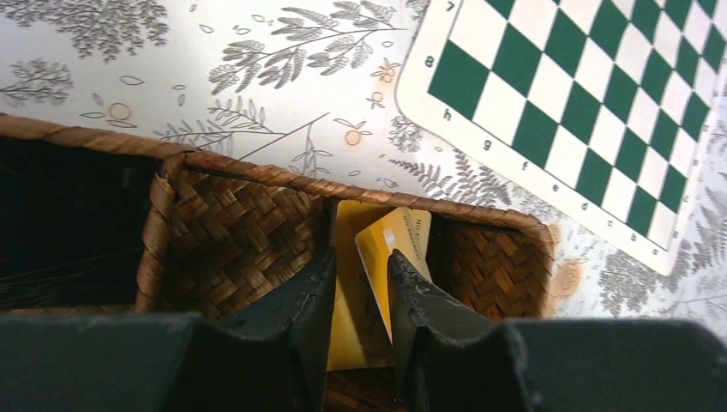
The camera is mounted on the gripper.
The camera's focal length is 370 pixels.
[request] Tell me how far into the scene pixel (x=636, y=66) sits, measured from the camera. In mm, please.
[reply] I'd say 303 mm.
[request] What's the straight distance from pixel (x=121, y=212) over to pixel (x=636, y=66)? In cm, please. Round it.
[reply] I get 38 cm.
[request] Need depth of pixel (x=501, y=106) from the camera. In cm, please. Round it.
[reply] Around 24 cm.
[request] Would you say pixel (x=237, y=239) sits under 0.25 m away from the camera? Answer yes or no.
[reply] yes
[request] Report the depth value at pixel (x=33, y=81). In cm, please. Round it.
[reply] Its depth is about 14 cm.
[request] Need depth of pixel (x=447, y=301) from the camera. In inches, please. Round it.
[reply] 4 in from the camera.
